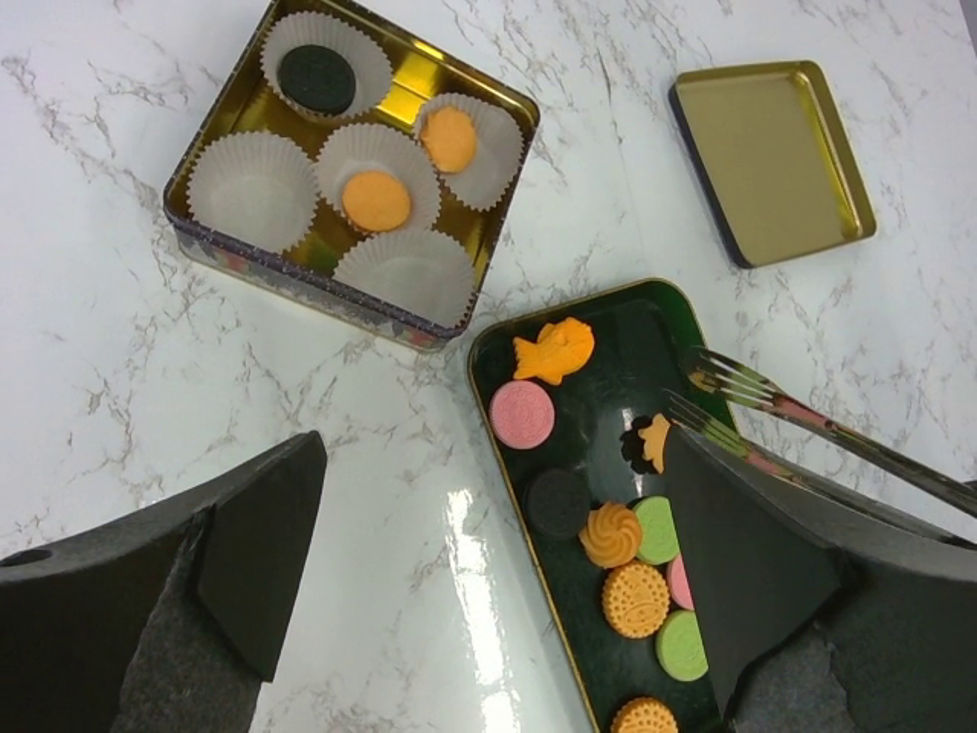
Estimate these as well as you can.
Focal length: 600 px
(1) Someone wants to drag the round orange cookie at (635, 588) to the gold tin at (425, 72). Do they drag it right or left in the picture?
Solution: Left.
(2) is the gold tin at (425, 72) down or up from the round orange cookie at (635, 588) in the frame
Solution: Up.
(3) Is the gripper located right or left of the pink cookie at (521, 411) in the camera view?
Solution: Left.
